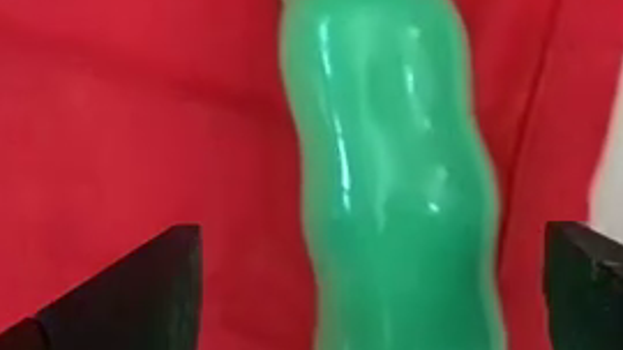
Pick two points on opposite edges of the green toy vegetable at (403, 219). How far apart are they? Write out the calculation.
Actual size ~ 2.8 cm
Opposite edges: (305, 229), (497, 211)
Size in pixels = sqrt((497 - 305)**2 + (229 - 211)**2) = 193 px
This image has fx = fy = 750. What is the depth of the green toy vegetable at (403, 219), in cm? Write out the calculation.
Depth = focal length * actual size / size in pixels = 750 * 2.8 / 193 = 10.9 cm
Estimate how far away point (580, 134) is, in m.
0.127
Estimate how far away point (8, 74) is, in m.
0.128
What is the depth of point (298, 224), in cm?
12.7
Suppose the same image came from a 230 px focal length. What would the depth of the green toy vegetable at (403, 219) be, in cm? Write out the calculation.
Depth = focal length * actual size / size in pixels = 230 * 2.8 / 193 = 3.3 cm
